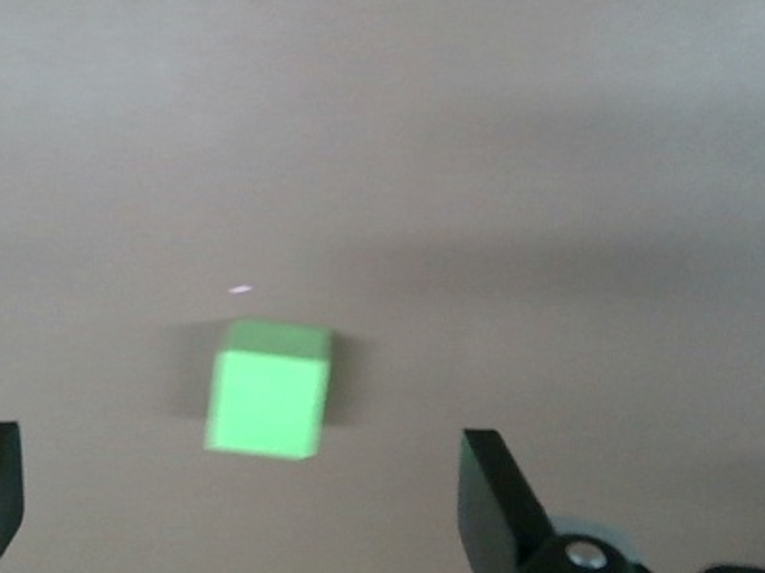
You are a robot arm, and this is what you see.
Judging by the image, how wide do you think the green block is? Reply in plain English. The real width of the green block is roughly 6.6 cm.
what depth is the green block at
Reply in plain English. The image puts the green block at a depth of 42.4 cm.
